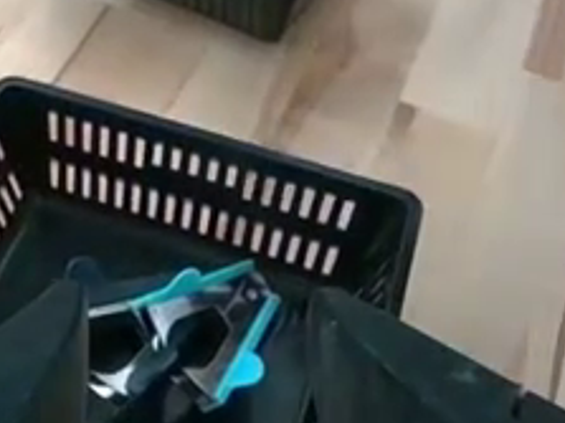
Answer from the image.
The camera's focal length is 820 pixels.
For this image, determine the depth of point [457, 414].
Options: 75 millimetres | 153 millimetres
75 millimetres
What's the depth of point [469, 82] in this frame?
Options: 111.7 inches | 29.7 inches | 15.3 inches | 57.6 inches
15.3 inches
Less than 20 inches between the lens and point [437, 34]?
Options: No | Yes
Yes
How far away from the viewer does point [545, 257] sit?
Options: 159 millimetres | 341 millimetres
341 millimetres
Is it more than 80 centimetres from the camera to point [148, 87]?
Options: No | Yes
No
